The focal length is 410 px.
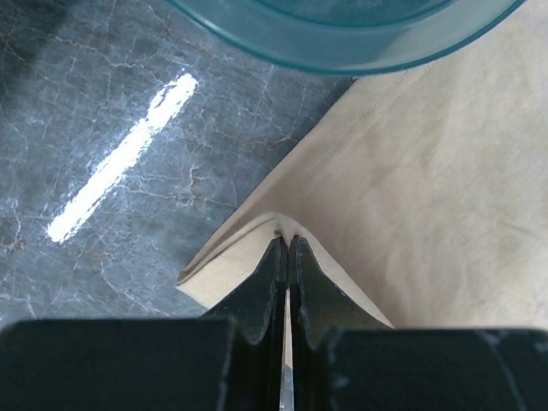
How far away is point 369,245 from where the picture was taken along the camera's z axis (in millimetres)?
216

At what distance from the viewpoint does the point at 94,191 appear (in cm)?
20.0

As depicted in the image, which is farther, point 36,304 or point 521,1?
point 36,304

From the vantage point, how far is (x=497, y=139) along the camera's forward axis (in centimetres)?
20.6

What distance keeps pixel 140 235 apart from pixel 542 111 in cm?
21.8

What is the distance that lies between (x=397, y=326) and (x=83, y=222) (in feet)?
0.581

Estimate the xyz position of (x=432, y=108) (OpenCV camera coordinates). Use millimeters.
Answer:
(80, -49, 200)

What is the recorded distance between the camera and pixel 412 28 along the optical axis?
0.387 feet

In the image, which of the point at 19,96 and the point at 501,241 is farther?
the point at 501,241

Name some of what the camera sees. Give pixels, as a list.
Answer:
- teal plastic bin (372,21)

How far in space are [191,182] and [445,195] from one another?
5.24 inches

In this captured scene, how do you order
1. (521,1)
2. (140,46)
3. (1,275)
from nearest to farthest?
1. (521,1)
2. (140,46)
3. (1,275)

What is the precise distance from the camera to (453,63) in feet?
0.638

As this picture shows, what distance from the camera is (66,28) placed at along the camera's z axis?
0.180 meters

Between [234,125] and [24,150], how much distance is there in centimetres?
9.8

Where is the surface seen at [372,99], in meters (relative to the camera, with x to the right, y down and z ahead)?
(0.049, -0.052, 0.197)

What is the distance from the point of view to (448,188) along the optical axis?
21.1 centimetres

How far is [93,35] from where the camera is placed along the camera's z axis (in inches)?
7.16
